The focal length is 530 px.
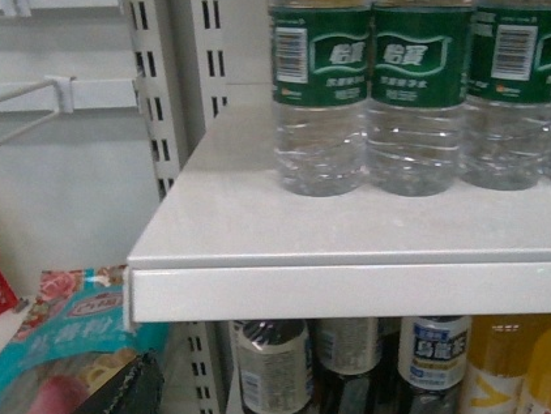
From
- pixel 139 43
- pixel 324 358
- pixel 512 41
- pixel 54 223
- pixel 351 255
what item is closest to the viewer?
pixel 351 255

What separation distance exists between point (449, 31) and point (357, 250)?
0.14 metres

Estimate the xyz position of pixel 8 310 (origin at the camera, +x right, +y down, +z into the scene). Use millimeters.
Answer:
(-337, 133, 690)

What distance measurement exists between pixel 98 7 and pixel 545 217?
485mm

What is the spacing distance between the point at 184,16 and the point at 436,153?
0.38 m

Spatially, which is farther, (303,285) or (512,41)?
(512,41)

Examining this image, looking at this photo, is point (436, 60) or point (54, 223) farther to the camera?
point (54, 223)

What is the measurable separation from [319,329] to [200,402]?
41.1cm

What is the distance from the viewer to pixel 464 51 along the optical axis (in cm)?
31.4

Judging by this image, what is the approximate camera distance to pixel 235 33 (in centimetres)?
58.3

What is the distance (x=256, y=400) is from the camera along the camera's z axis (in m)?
0.43

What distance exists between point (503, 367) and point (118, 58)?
504 millimetres

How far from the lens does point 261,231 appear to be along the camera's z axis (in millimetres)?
318

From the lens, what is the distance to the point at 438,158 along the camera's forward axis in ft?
1.12

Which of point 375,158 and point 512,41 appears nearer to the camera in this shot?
point 512,41

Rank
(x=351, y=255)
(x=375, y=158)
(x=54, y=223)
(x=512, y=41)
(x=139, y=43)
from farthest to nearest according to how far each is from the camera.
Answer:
(x=54, y=223) > (x=139, y=43) > (x=375, y=158) > (x=512, y=41) > (x=351, y=255)

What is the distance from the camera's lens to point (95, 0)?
1.797ft

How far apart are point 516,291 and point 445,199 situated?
0.09 meters

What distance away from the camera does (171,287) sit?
29.0 cm

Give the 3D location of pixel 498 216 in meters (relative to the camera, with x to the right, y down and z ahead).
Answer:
(0.139, 0.005, 0.318)

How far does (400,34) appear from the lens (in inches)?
12.32

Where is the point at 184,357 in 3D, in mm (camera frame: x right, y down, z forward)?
(-130, 218, 757)

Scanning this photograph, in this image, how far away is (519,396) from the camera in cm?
45.7
